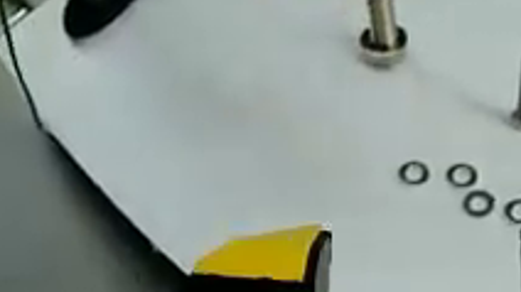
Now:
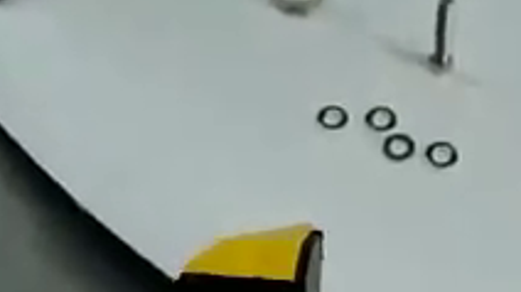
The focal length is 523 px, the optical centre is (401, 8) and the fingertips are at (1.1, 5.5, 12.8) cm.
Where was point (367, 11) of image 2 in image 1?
[450, 67]
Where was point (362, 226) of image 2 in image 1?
[438, 282]
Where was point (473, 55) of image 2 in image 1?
out of view
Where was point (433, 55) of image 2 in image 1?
[516, 111]
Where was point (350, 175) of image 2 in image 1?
[429, 231]
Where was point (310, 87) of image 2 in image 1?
[392, 142]
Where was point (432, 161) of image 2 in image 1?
[511, 217]
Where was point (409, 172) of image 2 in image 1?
[488, 229]
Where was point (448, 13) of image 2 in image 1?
out of view
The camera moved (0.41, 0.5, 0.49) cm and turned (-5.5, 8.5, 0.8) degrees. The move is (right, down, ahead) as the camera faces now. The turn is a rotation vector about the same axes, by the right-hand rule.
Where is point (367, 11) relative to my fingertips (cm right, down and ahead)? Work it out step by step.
Match in image 1: (450, 67)
Lens distortion: small
With the camera's turn undone = (450, 67) rotated by (5.5, -8.5, -0.8) degrees = (373, 16)
Parallax in x = 373 − 367 = 6 px, too small to triangulate
Depth ≈ 38.4 cm
Right of the camera = (x − centre x) × depth ÷ focal length = (367 − 401) × 38.4 ÷ 523 = -2.5 cm
Down from the camera = (y − centre y) × depth ÷ focal length = (11 − 8) × 38.4 ÷ 523 = 0.2 cm
Offset = (right, down, depth) − fingertips = (-2.5, 0.2, 38.4) − (1.1, 5.5, 12.8) = (-3.6, -5.3, 25.6) cm
Between the fingers? no
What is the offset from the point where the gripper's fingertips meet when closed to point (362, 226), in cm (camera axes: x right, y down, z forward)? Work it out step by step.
Match in image 1: (438, 282)
Lens distortion: too large to triangulate
Depth ≈ 26.4 cm
Right of the camera ≈ -2.1 cm
Down from the camera ≈ 11.8 cm
Offset = (right, down, depth) − fingertips = (-2.1, 11.8, 26.4) − (1.1, 5.5, 12.8) = (-3.2, 6.3, 13.6) cm
Between the fingers? no
